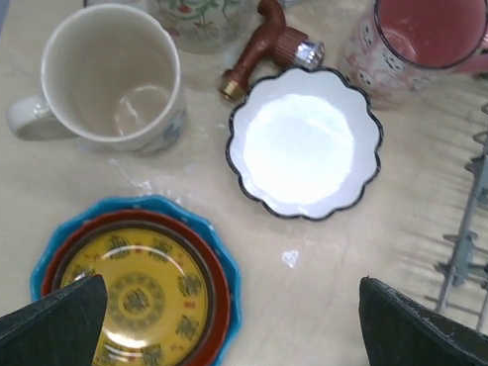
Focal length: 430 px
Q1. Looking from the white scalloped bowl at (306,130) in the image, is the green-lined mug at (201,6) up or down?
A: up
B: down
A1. A

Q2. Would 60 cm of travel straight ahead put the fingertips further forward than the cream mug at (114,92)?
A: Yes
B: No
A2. A

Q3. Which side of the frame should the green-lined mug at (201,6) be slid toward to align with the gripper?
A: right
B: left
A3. A

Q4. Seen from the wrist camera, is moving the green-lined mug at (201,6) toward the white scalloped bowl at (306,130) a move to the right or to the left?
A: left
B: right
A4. B

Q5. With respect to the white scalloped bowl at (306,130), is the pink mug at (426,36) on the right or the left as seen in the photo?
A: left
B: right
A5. B

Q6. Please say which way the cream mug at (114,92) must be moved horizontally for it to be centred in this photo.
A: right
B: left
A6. A

